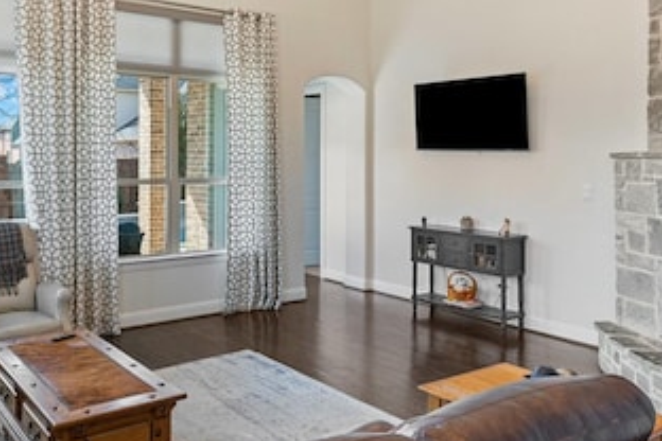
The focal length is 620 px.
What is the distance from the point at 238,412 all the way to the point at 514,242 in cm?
287

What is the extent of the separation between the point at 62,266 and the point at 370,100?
3763mm

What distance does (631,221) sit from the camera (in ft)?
15.5

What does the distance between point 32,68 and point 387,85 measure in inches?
146

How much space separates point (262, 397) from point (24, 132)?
259 centimetres

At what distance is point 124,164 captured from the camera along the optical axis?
5413 mm

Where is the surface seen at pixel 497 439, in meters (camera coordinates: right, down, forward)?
(0.32, 0.43, 1.42)

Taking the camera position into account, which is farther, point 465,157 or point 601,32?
point 465,157

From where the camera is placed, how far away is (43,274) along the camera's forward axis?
4.51 m

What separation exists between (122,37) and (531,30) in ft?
11.5

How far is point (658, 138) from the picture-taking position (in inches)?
185

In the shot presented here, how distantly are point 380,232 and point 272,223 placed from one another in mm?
1356

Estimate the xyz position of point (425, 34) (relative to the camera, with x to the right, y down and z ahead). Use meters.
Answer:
(0.90, -1.86, 6.27)

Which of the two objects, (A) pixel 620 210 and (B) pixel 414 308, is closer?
(A) pixel 620 210

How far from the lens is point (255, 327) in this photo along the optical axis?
554cm

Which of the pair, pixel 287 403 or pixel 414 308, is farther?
pixel 414 308

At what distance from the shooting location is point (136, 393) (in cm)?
273

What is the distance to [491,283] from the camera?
19.7 ft

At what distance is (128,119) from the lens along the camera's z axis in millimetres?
5395

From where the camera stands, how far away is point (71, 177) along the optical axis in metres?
4.60

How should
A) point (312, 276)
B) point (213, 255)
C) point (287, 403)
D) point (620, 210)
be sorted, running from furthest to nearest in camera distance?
point (312, 276), point (213, 255), point (620, 210), point (287, 403)

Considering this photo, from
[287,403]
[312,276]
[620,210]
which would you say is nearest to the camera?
[287,403]

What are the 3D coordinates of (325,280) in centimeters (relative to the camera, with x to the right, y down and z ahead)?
(-12, 68, 753)
